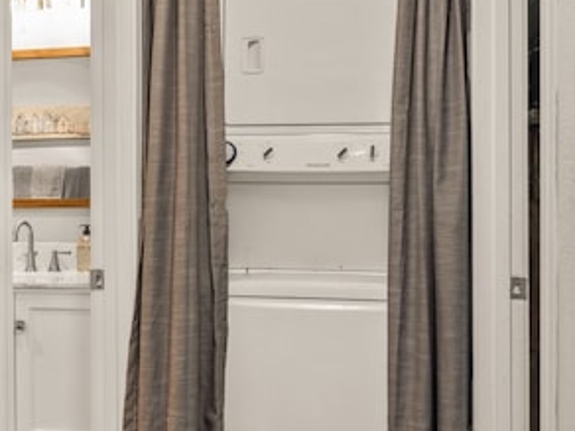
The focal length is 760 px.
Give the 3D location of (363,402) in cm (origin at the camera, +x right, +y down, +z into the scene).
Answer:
(21, 53, 216)

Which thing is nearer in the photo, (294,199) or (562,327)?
(562,327)

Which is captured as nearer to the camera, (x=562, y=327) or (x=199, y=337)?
(x=562, y=327)

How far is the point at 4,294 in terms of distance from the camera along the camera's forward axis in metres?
1.30

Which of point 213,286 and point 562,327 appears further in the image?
point 213,286

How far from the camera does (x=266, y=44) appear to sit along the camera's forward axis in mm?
2237

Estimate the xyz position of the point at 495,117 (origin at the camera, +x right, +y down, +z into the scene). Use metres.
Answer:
(0.55, -0.26, 2.09)

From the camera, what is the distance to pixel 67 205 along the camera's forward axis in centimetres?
308

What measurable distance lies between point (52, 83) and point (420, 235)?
181 cm

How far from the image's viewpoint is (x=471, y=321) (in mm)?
2137

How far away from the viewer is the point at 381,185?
89.6 inches

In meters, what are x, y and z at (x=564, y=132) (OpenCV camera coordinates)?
(0.45, -0.13, 1.29)

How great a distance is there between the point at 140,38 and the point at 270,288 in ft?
2.69

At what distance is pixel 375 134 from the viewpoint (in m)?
2.21

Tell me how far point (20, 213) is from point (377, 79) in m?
1.68

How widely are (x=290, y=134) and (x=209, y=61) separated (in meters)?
0.31

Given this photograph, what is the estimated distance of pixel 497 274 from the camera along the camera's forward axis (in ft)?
6.81

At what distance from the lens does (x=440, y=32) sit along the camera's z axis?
2.10 meters

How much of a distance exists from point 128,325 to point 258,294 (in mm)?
394

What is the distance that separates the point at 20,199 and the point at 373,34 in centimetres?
168

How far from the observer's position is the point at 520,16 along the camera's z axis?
6.84ft
